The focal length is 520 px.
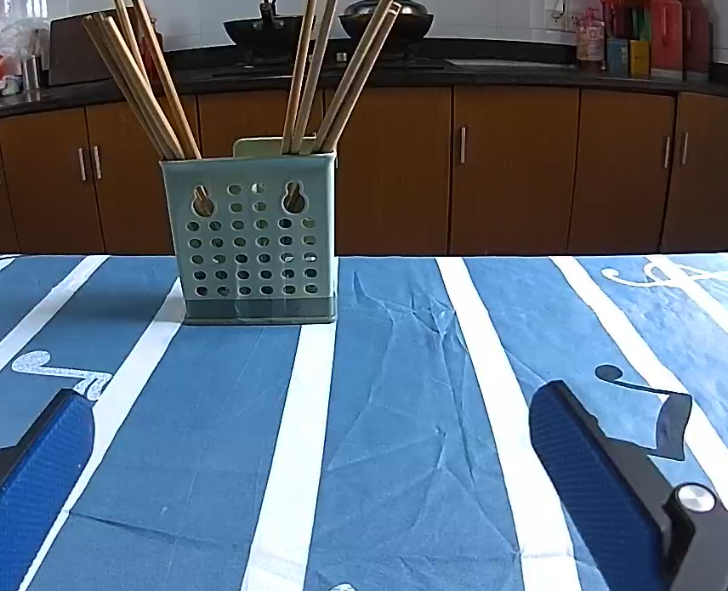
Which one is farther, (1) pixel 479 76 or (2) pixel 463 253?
(2) pixel 463 253

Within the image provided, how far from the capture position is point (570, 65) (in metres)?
1.88

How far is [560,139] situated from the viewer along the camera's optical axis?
1485mm

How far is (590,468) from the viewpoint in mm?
88

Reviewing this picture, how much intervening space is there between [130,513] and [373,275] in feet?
1.10

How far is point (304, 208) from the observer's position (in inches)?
15.14

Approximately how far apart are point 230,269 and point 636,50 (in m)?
1.92

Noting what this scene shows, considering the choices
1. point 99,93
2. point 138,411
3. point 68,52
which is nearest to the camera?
point 138,411

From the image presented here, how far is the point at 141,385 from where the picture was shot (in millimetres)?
346

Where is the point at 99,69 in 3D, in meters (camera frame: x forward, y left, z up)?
(1.763, 1.046, 0.889)

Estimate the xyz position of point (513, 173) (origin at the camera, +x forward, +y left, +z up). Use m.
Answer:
(1.530, -0.460, 0.363)

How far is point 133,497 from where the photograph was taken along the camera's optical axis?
9.95 inches

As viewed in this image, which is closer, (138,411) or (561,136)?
(138,411)

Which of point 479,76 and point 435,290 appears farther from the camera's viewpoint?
point 479,76

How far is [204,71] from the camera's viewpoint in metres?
1.61

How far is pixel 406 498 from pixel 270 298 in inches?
8.38

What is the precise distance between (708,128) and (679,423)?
1.64 metres

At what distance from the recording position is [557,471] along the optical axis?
0.337 feet

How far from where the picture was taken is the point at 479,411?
0.33 m

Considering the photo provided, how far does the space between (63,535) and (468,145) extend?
146.5cm

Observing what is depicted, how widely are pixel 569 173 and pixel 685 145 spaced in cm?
46.1

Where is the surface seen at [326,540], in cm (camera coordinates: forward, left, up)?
(23.9, 1.6, -12.1)

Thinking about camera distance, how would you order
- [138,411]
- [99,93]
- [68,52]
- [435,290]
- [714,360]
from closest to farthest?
1. [138,411]
2. [714,360]
3. [435,290]
4. [99,93]
5. [68,52]
